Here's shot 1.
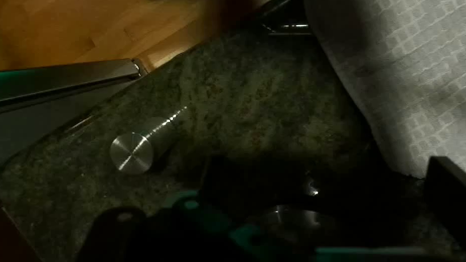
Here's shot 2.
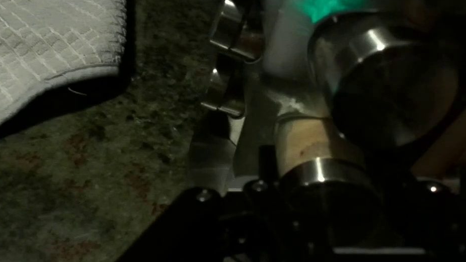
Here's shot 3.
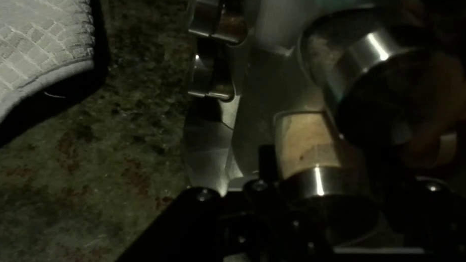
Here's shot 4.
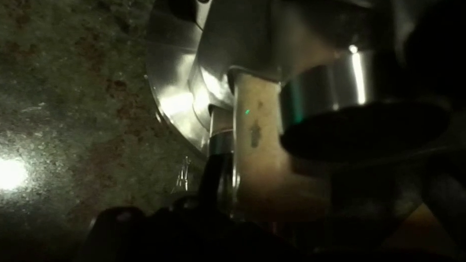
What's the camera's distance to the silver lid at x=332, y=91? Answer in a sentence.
I'd say 0.089 m.

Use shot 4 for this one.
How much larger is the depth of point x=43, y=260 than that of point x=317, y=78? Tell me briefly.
Approximately 0.149 m.

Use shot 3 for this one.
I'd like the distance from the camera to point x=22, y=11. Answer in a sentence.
I'd say 0.357 m.

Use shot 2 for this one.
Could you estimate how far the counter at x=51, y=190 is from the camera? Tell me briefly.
About 0.281 m from the camera.

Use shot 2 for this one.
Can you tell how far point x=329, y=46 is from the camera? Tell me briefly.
Somewhere near 0.136 m.

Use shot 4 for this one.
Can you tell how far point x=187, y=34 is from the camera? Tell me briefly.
0.262 m, roughly.

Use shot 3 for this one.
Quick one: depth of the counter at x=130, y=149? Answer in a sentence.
That's 0.311 m.

